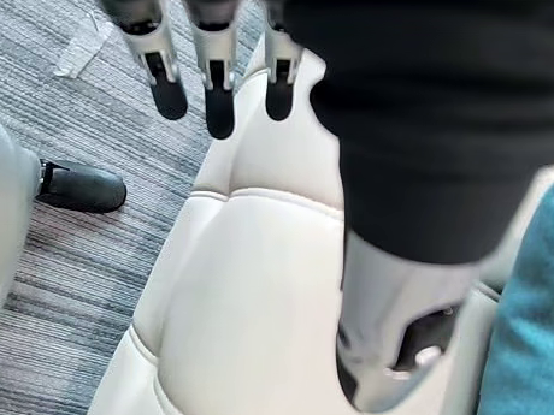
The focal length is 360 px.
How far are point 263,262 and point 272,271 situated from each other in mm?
13

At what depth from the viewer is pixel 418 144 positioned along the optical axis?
58 mm

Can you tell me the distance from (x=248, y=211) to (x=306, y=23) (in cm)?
30.4

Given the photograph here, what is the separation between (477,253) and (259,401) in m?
0.25

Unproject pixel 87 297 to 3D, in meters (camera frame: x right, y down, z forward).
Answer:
(-0.289, 0.137, 0.556)

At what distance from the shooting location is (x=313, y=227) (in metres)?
0.31

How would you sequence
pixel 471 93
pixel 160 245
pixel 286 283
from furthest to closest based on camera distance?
pixel 160 245 > pixel 286 283 > pixel 471 93

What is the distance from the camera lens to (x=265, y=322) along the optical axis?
29.3 centimetres

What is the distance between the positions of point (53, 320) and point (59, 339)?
0.099 feet

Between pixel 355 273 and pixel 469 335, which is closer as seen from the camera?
pixel 355 273

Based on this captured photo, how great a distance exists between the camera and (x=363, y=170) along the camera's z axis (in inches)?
2.62

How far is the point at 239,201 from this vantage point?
1.249 ft

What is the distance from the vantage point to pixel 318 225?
311mm

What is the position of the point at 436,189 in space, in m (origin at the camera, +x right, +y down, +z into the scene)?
(0.026, -0.003, 0.062)

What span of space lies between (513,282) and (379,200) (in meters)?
0.34

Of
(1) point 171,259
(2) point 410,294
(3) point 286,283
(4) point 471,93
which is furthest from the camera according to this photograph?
(1) point 171,259

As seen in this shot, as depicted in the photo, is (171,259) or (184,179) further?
(184,179)

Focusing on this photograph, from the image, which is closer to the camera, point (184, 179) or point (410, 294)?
point (410, 294)

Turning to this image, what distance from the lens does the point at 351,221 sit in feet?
0.25

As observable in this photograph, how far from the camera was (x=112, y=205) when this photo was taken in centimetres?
55.7

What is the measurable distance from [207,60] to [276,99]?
38mm

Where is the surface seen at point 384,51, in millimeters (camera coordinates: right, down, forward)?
(16, -23, 54)

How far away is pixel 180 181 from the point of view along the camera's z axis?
62.9 centimetres
